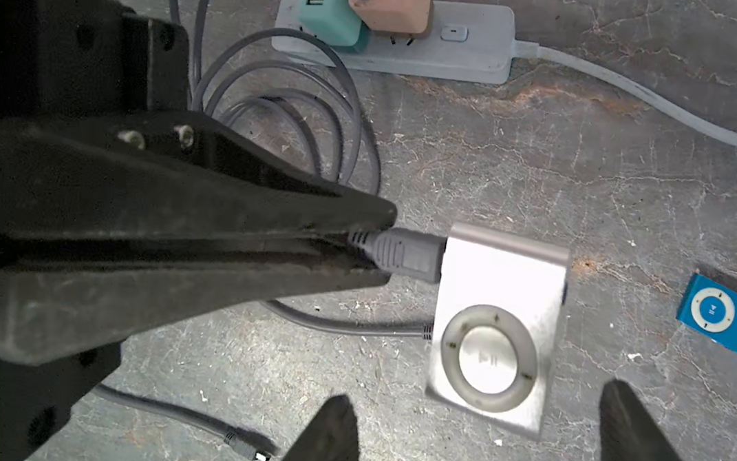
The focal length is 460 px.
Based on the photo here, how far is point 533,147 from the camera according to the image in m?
0.291

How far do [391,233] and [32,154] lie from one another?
2.91 inches

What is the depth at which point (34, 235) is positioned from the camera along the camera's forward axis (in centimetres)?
11.2

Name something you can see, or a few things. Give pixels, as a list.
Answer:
- thin grey cable plug (406, 254)

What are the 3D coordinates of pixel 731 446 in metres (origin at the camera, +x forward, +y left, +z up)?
(0.236, -0.202, -0.113)

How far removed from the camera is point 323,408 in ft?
0.307

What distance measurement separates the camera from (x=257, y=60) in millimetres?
382

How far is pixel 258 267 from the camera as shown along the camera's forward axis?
0.384ft

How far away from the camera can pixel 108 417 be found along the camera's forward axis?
0.395 metres

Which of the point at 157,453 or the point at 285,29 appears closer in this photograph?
the point at 285,29

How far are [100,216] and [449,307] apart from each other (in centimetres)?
7.6

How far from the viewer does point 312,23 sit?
0.284 m

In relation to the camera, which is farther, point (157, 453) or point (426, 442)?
point (157, 453)

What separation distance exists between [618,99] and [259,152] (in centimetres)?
23.8

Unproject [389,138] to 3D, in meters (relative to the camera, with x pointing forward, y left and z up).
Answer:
(0.332, -0.016, 0.063)

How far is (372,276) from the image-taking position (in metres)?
0.121

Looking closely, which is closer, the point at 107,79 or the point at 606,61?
the point at 107,79

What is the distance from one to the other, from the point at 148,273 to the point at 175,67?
7.1cm
